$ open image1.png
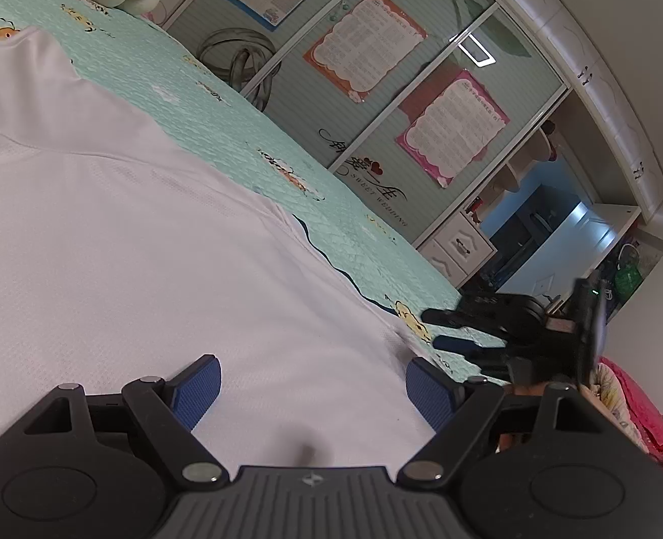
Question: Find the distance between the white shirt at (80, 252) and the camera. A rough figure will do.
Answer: 0.13 m

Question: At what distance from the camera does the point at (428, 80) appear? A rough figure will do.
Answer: 1.95 m

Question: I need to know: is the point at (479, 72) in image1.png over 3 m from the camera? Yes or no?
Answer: no

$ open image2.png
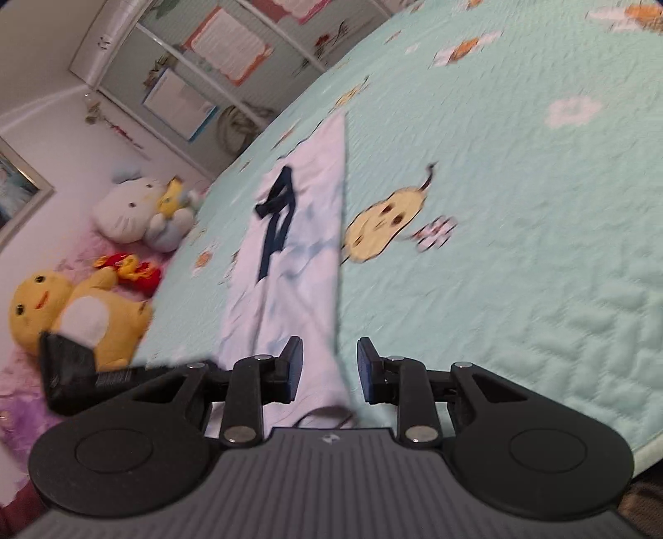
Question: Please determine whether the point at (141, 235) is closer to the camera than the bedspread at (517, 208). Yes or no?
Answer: no

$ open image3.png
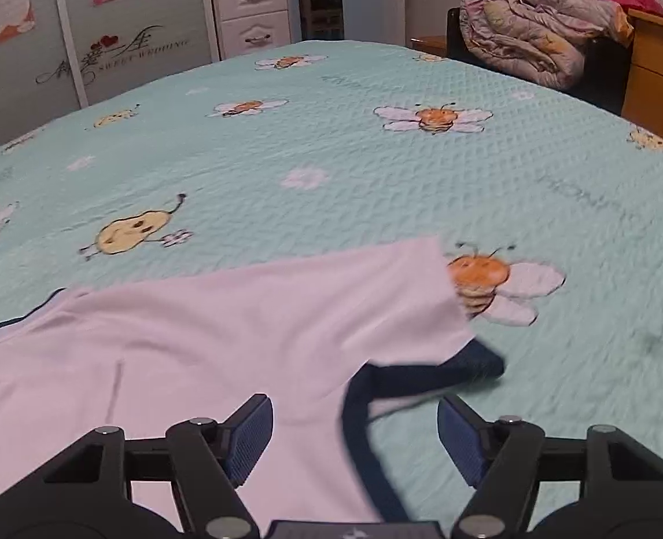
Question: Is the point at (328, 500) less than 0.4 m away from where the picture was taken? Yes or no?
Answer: yes

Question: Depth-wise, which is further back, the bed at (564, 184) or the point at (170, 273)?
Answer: the bed at (564, 184)

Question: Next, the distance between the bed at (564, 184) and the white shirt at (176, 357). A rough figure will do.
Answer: 0.44 m

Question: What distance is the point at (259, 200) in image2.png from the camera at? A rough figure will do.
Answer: 0.66 m

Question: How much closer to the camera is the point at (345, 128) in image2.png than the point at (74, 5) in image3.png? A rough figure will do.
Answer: 0.91 m

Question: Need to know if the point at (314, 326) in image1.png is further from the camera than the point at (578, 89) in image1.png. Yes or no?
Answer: no

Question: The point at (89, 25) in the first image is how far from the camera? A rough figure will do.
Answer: 0.43 m

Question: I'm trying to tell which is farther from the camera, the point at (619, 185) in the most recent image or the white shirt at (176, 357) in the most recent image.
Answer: the point at (619, 185) in the most recent image

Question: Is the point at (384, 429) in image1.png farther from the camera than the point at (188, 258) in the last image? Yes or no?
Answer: no

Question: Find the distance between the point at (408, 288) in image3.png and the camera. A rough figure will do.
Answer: 0.32 m

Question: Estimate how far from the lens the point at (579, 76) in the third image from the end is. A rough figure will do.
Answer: 1.87 m

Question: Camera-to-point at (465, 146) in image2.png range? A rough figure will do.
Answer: 0.24 m

